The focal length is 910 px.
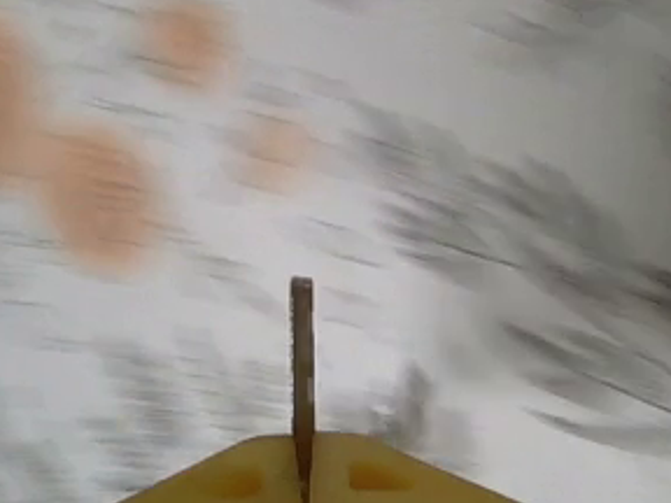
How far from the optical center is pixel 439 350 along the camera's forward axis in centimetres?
15.4

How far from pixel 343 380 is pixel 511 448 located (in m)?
0.030

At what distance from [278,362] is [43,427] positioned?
6.2 cm

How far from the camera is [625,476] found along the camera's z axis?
0.474ft

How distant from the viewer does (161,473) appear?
0.184 metres

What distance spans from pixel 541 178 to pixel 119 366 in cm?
9.3

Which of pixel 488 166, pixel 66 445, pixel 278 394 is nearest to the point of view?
pixel 488 166

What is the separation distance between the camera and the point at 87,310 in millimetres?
186

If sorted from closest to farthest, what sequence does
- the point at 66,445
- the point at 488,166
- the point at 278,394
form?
the point at 488,166 → the point at 278,394 → the point at 66,445

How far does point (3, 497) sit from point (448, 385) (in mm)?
110

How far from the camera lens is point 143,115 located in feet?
0.563

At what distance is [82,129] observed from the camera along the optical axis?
0.179 meters

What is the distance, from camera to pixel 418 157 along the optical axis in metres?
0.149

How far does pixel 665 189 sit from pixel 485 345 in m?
0.037

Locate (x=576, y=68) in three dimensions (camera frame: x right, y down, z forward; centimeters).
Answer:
(3.6, -2.7, 13.6)

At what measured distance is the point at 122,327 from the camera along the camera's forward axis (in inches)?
7.19

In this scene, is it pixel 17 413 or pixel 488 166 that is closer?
pixel 488 166

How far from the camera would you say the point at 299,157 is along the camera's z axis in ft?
0.520

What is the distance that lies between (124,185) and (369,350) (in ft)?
0.190

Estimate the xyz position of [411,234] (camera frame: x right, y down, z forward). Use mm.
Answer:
(12, -3, 152)

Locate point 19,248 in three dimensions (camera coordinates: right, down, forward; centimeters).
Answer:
(-6.7, -0.1, 19.1)

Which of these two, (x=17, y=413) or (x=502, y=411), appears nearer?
(x=502, y=411)
